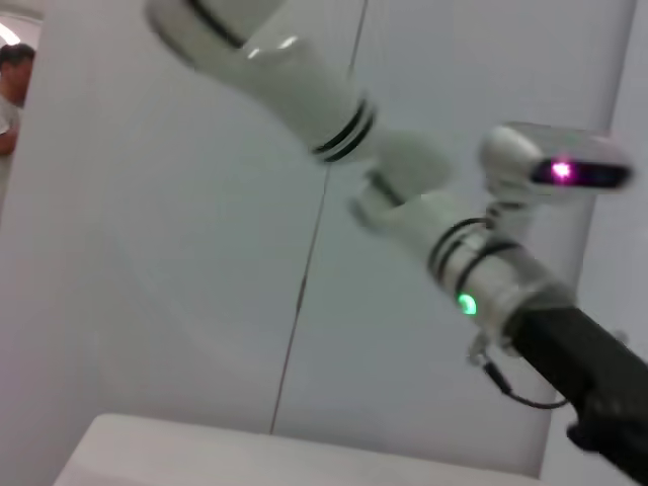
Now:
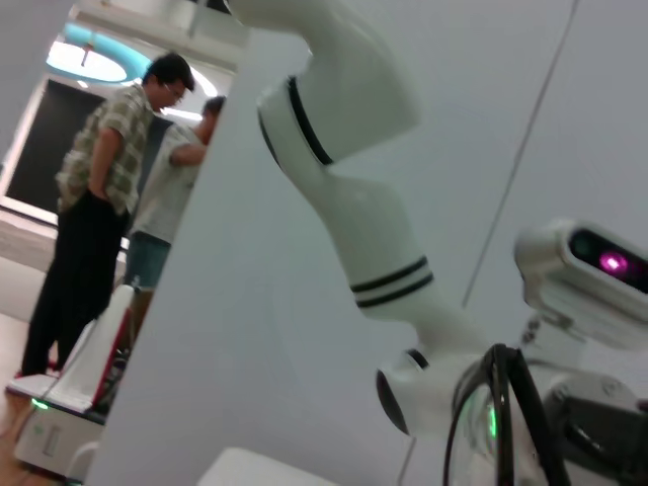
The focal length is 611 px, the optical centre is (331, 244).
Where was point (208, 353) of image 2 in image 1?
[62, 322]
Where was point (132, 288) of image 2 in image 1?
out of view
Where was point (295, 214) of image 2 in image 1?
[134, 167]
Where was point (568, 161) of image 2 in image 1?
[391, 89]
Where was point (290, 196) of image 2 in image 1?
[126, 149]
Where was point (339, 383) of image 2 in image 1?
[206, 328]
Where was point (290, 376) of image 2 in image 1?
[154, 330]
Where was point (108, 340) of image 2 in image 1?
out of view
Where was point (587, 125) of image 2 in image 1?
[404, 53]
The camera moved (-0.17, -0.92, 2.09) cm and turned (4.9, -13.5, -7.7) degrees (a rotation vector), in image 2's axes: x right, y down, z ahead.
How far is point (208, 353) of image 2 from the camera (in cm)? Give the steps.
In image 1: (62, 322)
Lens distortion: small
With the camera's turn undone = (62, 322) rotated by (-4.9, 13.5, 7.7) degrees = (207, 343)
Disparity in y = 343 - 353 = -10 px
Pixels from centre = 343 - 244 = 99 px
Depth = (focal length * move down - pixels from centre * move ahead) / disparity = (611 * (-0.92) - 99 * 2.09) / (-10) = (-562.12 - 206.91) / (-10) = -769.03 / (-10) = 76.9 cm
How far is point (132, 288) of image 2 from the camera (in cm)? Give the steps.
In image 1: out of view, so can't triangulate
Depth by eye ~ 176.1 cm
